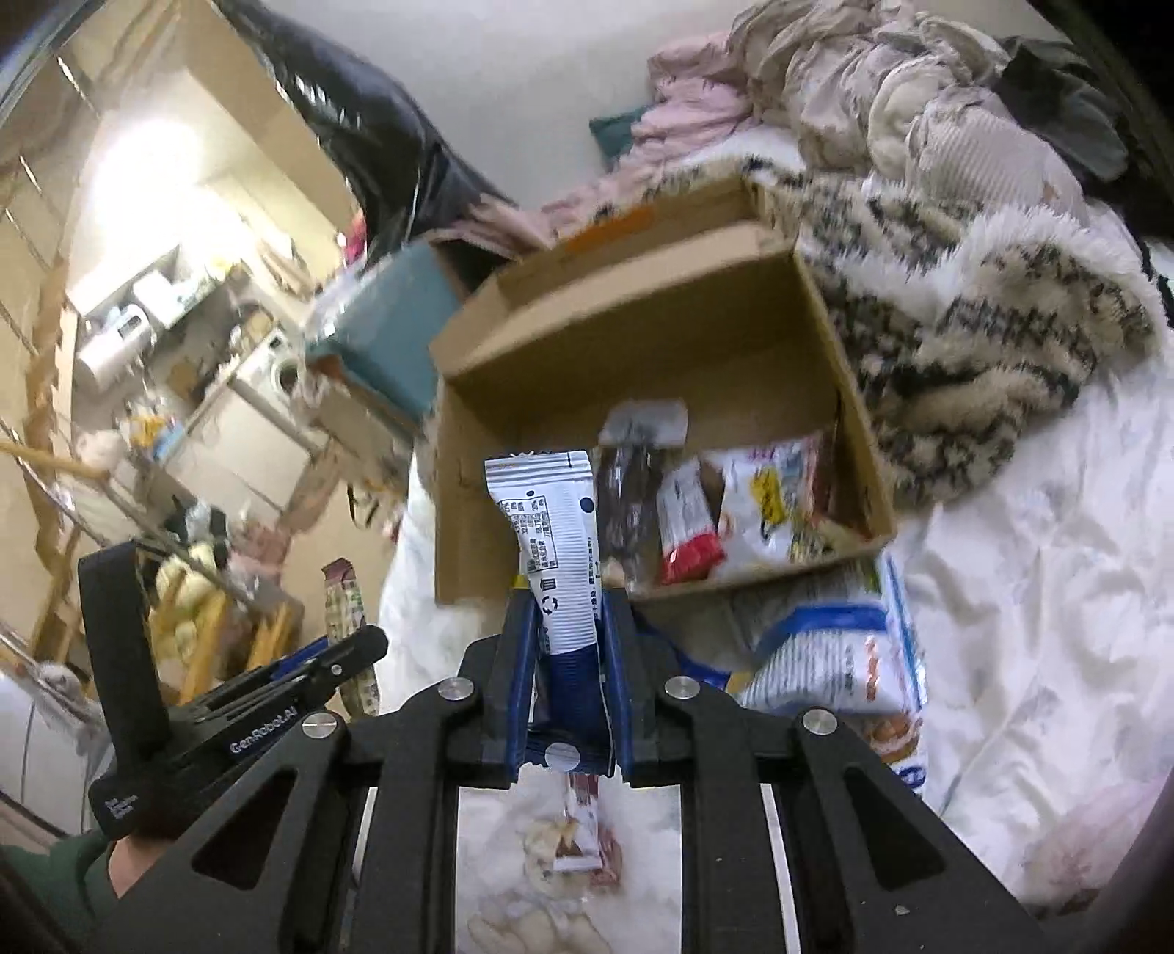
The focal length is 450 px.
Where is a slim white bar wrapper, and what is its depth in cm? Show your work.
Pixel: (544, 494)
Edges: (536, 454), (566, 652)
Size in the image = √((566 − 536)² + (652 − 454)²) = 200 px
Actual size ≈ 5.4 cm
Distance from the camera = focal length × actual size / size in the image = 450 × 5.4 / 200 = 12.2 cm
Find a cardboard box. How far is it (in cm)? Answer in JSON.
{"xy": [695, 303], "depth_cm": 27.2}
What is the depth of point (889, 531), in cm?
17.1
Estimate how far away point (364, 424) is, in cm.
93.0
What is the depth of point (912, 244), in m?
0.251
